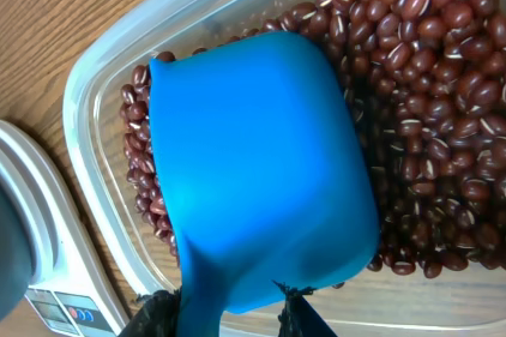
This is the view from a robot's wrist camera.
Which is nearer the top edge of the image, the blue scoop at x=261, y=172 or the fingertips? The blue scoop at x=261, y=172.
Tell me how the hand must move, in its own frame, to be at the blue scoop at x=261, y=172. Right 0.6 centimetres; up 3.3 centimetres; forward 1.1 centimetres.
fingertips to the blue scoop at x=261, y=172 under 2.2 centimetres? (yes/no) No.
